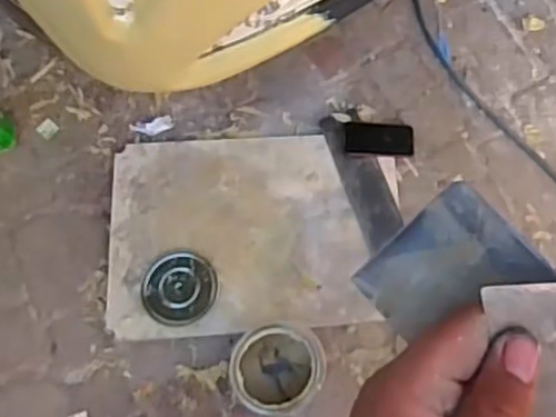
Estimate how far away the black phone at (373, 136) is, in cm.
158.2
